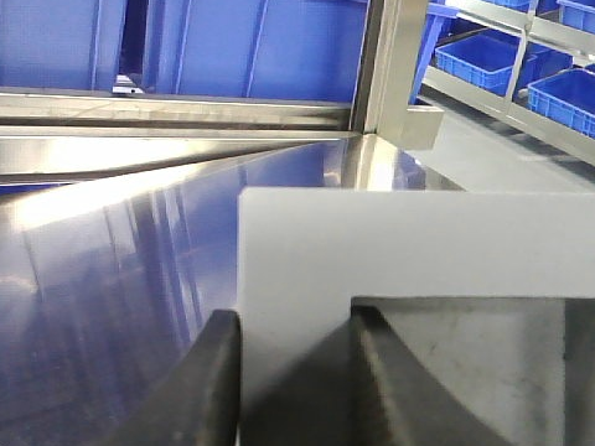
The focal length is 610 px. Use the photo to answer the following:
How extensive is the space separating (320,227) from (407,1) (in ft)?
2.273

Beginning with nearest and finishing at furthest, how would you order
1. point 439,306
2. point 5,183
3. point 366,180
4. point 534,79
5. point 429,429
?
point 429,429
point 439,306
point 5,183
point 366,180
point 534,79

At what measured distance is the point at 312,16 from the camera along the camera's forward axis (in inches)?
31.31

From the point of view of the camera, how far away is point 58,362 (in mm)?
415

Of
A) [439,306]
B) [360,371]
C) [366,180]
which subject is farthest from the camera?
[366,180]

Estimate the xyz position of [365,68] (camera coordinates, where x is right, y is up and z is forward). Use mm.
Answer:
(88, 201, 790)

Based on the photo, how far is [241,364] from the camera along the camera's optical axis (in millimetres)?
111

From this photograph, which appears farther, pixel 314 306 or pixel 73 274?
pixel 73 274

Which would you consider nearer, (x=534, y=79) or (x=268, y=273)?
(x=268, y=273)

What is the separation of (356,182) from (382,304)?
22.63 inches

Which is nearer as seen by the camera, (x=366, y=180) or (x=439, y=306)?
(x=439, y=306)

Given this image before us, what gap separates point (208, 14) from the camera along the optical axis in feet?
2.374

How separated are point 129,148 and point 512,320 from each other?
1.953 feet

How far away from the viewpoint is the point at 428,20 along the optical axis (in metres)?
0.898

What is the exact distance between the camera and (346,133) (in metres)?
0.826

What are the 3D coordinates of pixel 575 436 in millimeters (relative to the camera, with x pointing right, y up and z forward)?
(56, -43, 126)

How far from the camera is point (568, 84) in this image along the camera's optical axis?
288.4 cm

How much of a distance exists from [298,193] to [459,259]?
0.110ft

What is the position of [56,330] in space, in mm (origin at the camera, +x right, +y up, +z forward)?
(-172, -76, 442)

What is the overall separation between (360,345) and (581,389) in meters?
0.051

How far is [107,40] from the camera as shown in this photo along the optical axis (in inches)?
26.73

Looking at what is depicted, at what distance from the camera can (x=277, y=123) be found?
2.592 ft

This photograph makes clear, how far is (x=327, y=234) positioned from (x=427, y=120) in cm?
86.3
